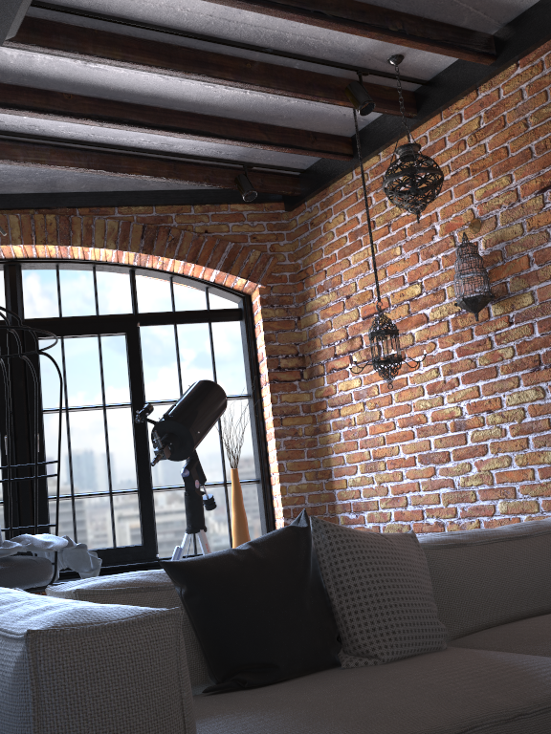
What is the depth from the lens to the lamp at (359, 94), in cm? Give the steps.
Edge pixels: (352, 81), (367, 115)
Physical size across the view ≈ 16.9 cm
Size in pixels = √((367 − 352)² + (115 − 81)²) = 37 px
Focal length ≈ 850 px
Depth = focal length × physical size / size in pixels = 850 × 16.9 / 37 = 388.2 cm
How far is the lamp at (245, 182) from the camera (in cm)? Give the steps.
Edge pixels: (245, 166), (250, 203)
Physical size across the view ≈ 21.0 cm
Size in pixels = √((250 − 245)² + (203 − 166)²) = 37 px
Depth = focal length × physical size / size in pixels = 850 × 21.0 / 37 = 482.4 cm
